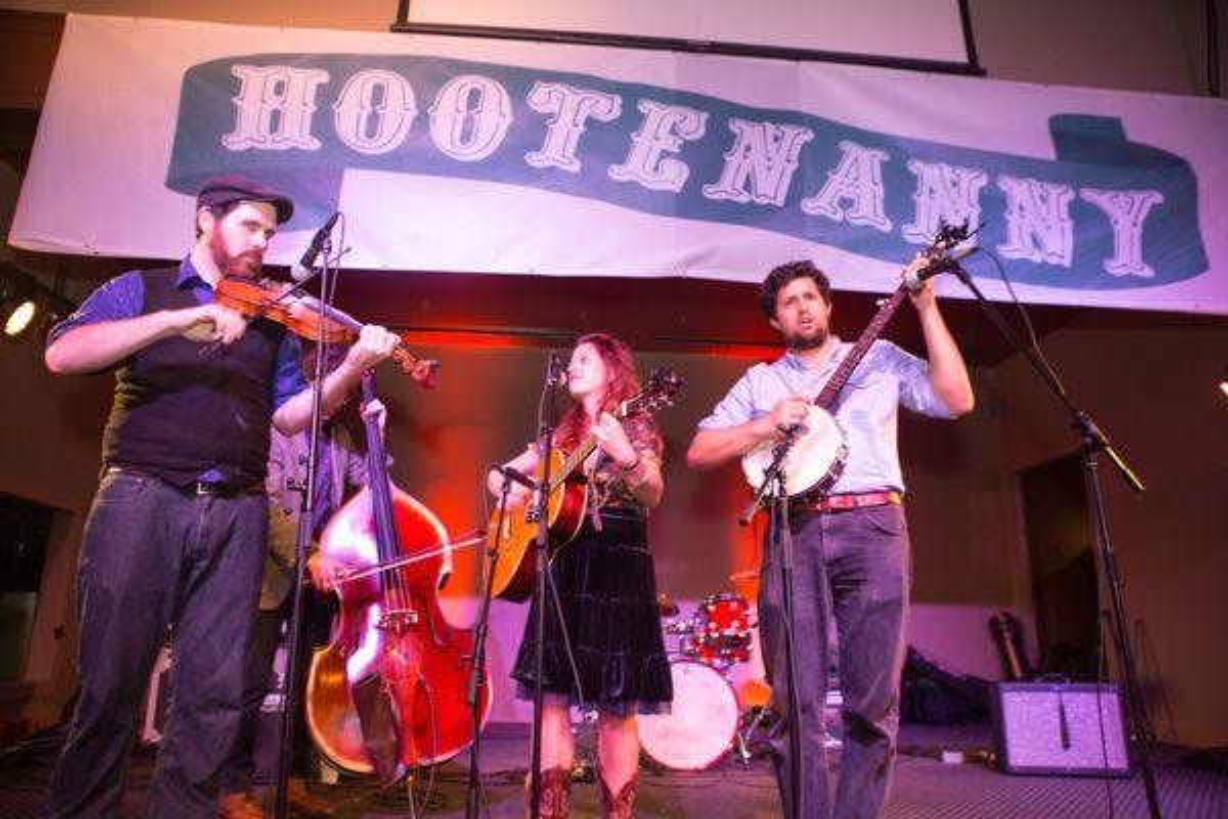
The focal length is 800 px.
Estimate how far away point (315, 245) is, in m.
2.398
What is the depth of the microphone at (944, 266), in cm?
267.3
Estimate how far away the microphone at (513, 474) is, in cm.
283.4
